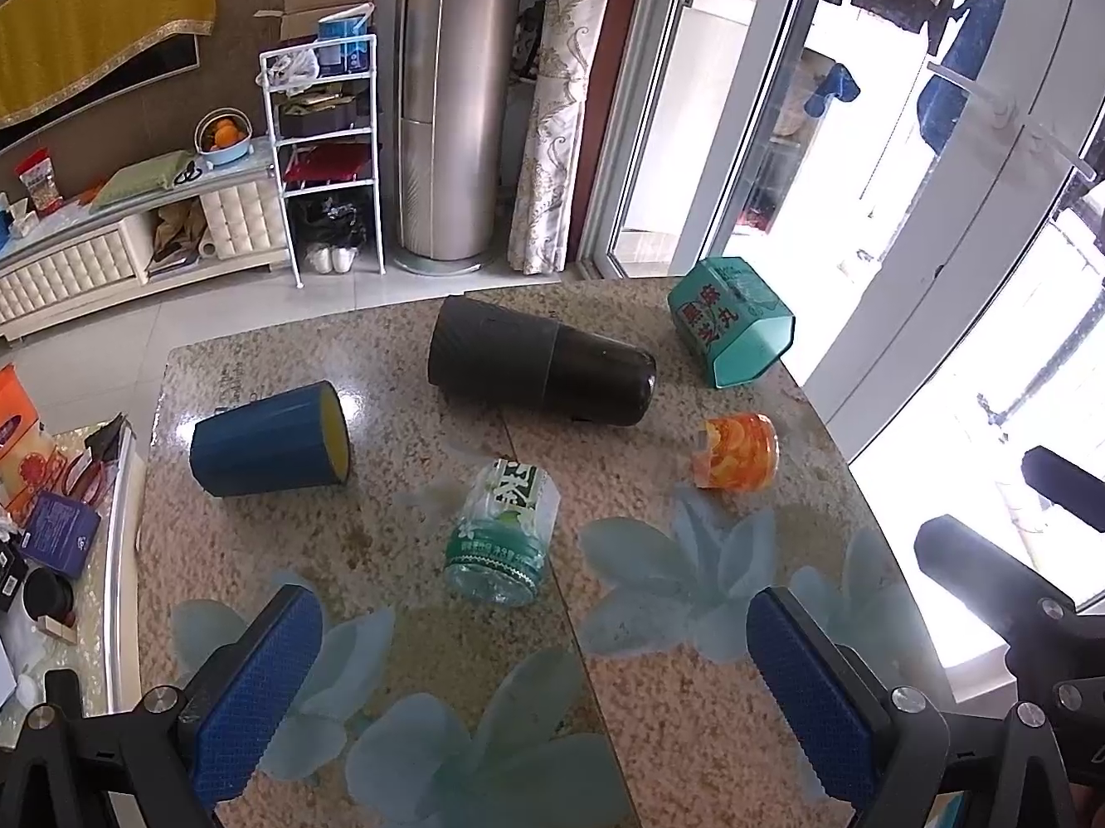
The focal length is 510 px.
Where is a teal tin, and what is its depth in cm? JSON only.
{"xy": [729, 318], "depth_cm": 41.9}
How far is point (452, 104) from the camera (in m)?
1.213
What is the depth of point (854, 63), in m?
1.046
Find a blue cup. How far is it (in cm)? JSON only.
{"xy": [292, 438], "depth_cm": 31.2}
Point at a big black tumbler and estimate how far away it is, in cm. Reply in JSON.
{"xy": [490, 351], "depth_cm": 37.5}
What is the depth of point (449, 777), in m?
0.265
